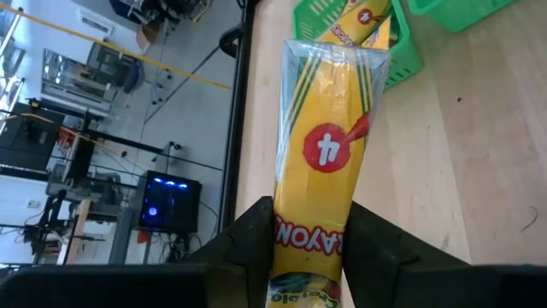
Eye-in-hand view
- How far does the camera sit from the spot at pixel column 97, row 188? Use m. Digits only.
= 2.789
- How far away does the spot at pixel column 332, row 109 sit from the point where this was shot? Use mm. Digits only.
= 87
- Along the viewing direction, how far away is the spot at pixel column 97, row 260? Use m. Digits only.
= 2.346
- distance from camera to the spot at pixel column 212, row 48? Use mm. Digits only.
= 3221
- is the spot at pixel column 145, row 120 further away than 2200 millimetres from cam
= yep
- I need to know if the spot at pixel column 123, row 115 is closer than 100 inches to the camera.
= nope
